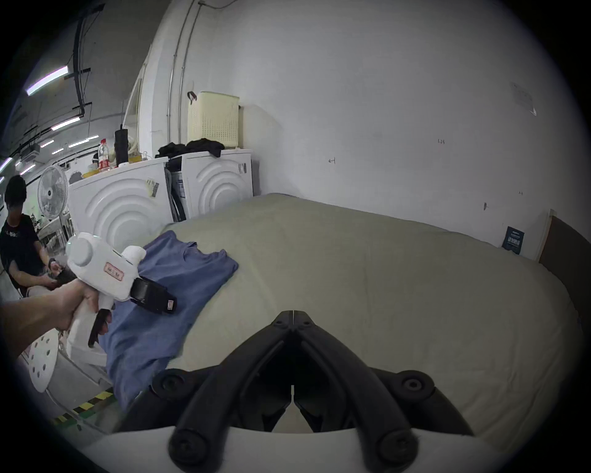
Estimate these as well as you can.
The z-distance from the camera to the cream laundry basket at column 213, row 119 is 99.9 cm.
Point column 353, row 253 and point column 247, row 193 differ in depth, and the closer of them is point column 353, row 253.
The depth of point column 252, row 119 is 120.0 cm.
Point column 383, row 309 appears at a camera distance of 29.0 cm.
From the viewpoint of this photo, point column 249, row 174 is 121.7 cm away.
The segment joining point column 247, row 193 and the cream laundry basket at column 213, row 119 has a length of 63.6 cm.
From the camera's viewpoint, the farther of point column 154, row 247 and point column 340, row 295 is point column 154, row 247.
